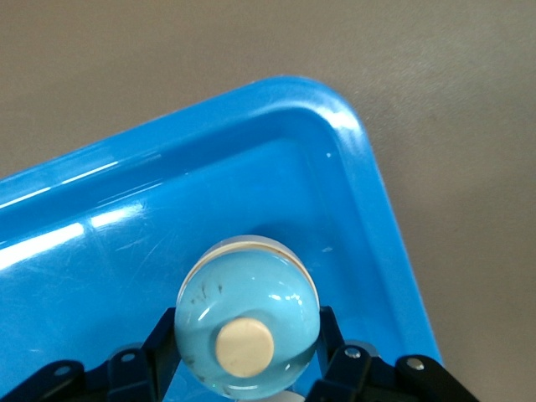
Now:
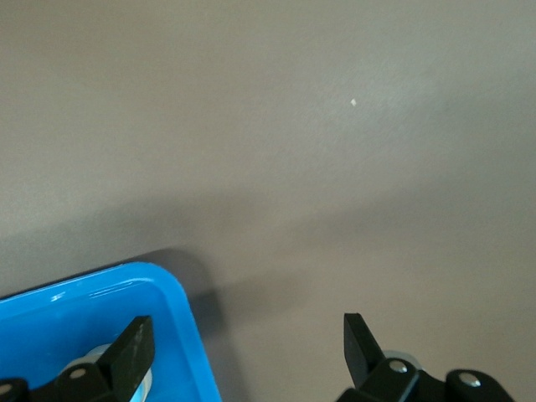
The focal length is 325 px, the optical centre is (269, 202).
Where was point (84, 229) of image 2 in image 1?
[177, 61]
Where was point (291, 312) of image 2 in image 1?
[509, 184]
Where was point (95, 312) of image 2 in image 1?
[201, 196]
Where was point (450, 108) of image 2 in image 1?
out of view
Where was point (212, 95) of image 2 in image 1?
out of view
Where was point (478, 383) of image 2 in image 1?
on the gripper
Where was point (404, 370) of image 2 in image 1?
on the gripper
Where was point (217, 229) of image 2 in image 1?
[387, 47]
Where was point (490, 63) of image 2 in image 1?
out of view
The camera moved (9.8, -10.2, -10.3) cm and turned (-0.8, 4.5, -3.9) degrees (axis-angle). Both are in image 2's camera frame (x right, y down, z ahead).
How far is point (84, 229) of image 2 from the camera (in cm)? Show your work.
Same point in image 1: (177, 61)
Lens distortion: small
Without the rotation = (177, 61) rotated by (0.8, -4.5, 3.9) degrees = (158, 45)
Shift in y = 45 - 229 = -184 px
Pixels from centre = 45 - 202 = -157 px
Depth = (focal length · move down - pixels from centre · move ahead) / shift = (325 · (-10.2) - (-157) · (-10.3)) / (-184) = (-3315 - 1617.1) / (-184) = -4932.1 / (-184) = 26.8 cm
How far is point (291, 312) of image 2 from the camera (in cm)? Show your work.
Same point in image 1: (509, 184)
Lens distortion: small
Without the rotation = (509, 184) rotated by (0.8, -4.5, 3.9) degrees = (473, 195)
Shift in x = 473 - 291 = 182 px
Pixels from centre = 473 - 269 = 204 px
Depth = (focal length · move right - pixels from centre · move ahead) / shift = (325 · 9.8 - 204 · (-10.3)) / 182 = (3185 - (-2101.2)) / 182 = 5286.2 / 182 = 29.0 cm
